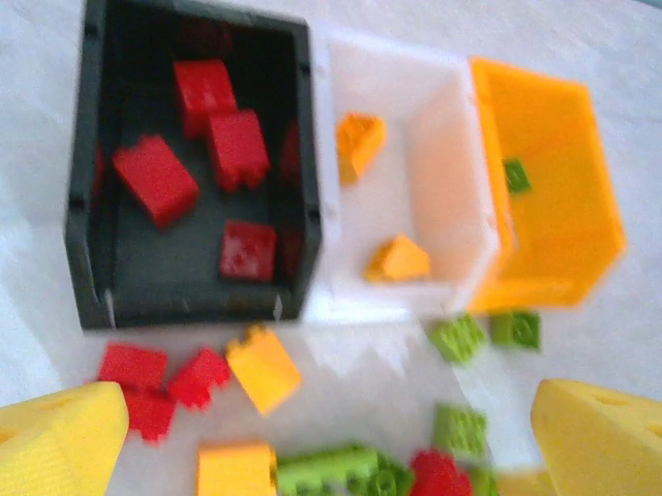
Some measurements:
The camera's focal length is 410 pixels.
Prompt: For someone being photographed and looking back at this camera, is the small red brick seen at (205, 90) on their left or right?
A. left
B. right
Response: B.

Prompt: To set a sponge in the same half of the image as the black bin seen at (137, 274), should the robot put it in the left or right half?
A. left
B. right
Response: A.

Prompt: Moving the small red brick seen at (205, 90) away from the photo's centre by pushing: which side is the pusher on, left or right?
A. left
B. right
Response: B.

